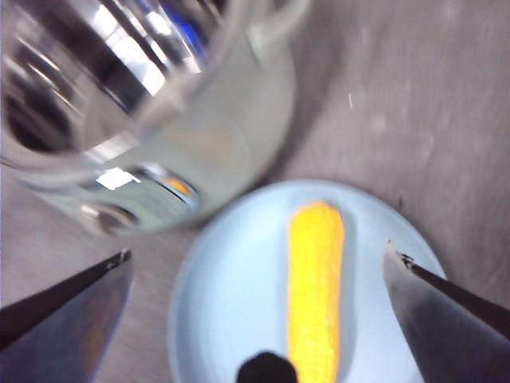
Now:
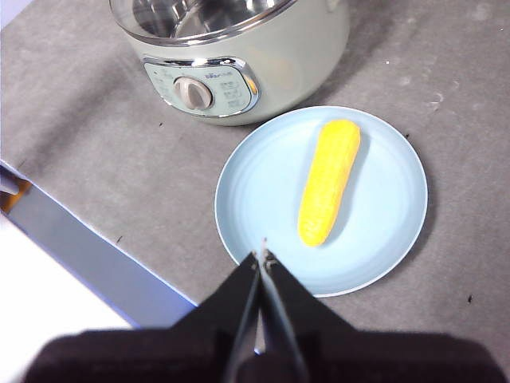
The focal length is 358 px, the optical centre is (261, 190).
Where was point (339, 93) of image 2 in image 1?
[298, 152]
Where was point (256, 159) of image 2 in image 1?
[214, 271]
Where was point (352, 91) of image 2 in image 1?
[315, 147]
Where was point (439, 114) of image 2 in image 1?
[434, 165]
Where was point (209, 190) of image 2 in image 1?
[161, 323]
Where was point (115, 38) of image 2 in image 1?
hidden
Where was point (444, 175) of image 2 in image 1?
[463, 255]
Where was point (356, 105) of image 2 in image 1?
[325, 167]
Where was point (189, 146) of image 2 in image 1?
hidden
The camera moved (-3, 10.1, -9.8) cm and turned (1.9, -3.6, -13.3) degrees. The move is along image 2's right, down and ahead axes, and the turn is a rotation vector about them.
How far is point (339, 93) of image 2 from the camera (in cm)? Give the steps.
Same point in image 1: (298, 152)
Lens distortion: small
Without the rotation = (298, 152) rotated by (-1.9, 3.6, 13.3) degrees = (327, 176)
Disparity in y = 176 - 93 = 83 px
Pixels from centre = 176 - 190 = -14 px
Depth = (focal length · move down - pixels from centre · move ahead) / disparity = (358 · 10.1 - (-14) · (-9.8)) / 83 = (3615.8 - 137.2) / 83 = 3478.6 / 83 = 41.9 cm
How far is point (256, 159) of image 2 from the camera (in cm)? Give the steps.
Same point in image 1: (214, 271)
Lens distortion: small
Without the rotation = (214, 271) rotated by (-1.9, 3.6, 13.3) degrees = (218, 272)
Disparity in y = 272 - 159 = 113 px
Pixels from centre = 272 - 190 = 82 px
Depth = (focal length · move down - pixels from centre · move ahead) / disparity = (358 · 10.1 - 82 · (-9.8)) / 113 = (3615.8 - (-803.6)) / 113 = 4419.4 / 113 = 39.1 cm
